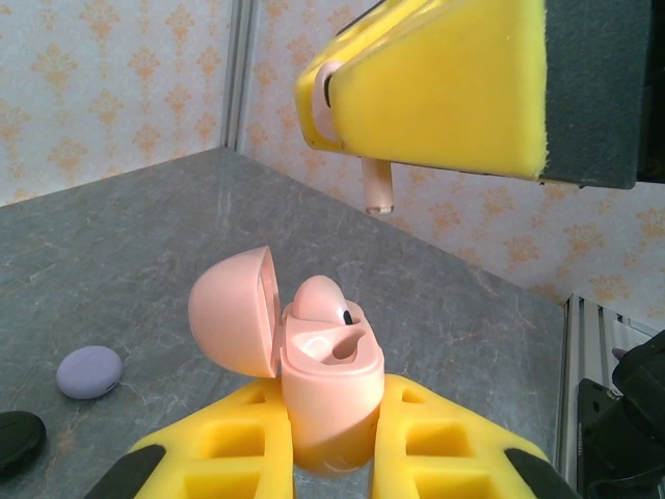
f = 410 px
**Question:** How far back from the lens is the spot at pixel 551,78 (cm)? A rough figure will do. Answer in JSON.
**Answer:** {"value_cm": 7}

**Question:** How far back from the lens is the spot at pixel 204,70 (cm)? A rough figure will do. Answer in JSON.
**Answer:** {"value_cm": 76}

**Question:** How far back from the lens is the spot at pixel 443,116 (cm)? A rough figure will do. Answer in JSON.
**Answer:** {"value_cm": 7}

